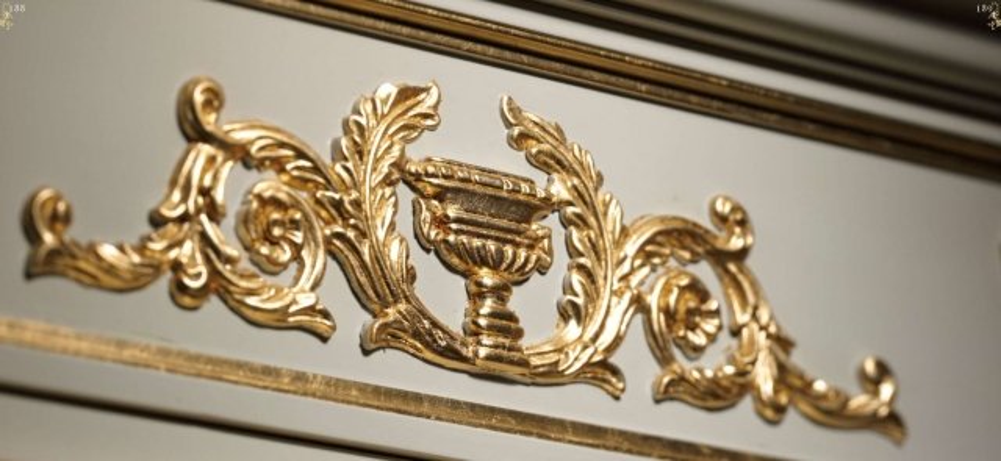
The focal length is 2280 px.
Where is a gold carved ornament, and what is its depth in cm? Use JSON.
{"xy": [468, 247], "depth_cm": 74.6}
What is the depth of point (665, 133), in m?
0.804
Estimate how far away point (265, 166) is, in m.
0.728
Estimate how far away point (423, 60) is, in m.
0.765
